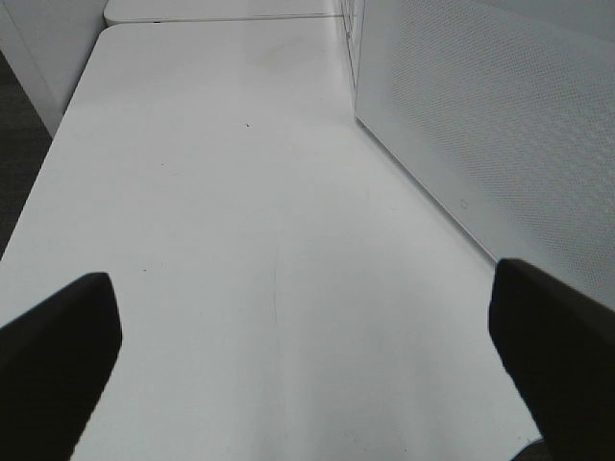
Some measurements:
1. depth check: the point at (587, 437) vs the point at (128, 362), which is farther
point at (128, 362)
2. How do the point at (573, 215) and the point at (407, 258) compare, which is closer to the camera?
point at (573, 215)
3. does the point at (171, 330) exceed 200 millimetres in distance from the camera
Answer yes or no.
Yes.
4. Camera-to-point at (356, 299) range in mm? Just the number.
390
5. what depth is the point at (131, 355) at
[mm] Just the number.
364
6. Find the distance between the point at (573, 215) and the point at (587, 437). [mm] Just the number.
251
